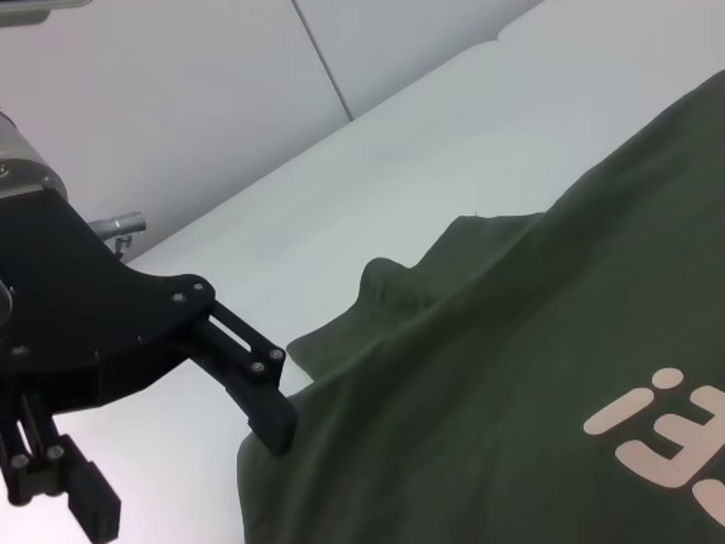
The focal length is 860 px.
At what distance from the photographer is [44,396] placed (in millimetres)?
291

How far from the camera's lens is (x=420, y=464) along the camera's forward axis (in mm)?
416

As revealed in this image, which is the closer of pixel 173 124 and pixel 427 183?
pixel 427 183

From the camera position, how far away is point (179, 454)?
516mm

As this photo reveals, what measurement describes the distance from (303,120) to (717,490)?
58.5 centimetres

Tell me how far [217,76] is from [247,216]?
135 mm

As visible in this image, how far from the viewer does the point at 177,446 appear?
524mm

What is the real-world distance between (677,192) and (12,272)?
1.187ft

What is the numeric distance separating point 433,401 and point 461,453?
4.0 cm

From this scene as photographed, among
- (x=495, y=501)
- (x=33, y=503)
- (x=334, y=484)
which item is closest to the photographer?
(x=495, y=501)

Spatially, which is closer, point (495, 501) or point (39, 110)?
point (495, 501)

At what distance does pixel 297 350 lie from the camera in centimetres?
54.6

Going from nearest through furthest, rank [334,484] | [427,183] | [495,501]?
[495,501], [334,484], [427,183]

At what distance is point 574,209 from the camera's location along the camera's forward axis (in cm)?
51.9

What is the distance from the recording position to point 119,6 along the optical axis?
2.410ft

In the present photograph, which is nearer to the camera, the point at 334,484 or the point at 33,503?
the point at 334,484

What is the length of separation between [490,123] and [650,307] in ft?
0.992

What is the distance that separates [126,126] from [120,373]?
51.0 cm

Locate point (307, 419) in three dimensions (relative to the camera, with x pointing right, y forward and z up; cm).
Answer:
(-3.0, 47.5, -8.1)

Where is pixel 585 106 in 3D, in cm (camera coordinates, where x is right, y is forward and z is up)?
(16.7, 64.7, 12.4)

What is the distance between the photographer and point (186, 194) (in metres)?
0.815

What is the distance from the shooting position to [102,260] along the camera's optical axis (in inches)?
12.99

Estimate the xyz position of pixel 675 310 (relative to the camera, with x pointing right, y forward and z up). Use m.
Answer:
(0.153, 0.425, -0.019)
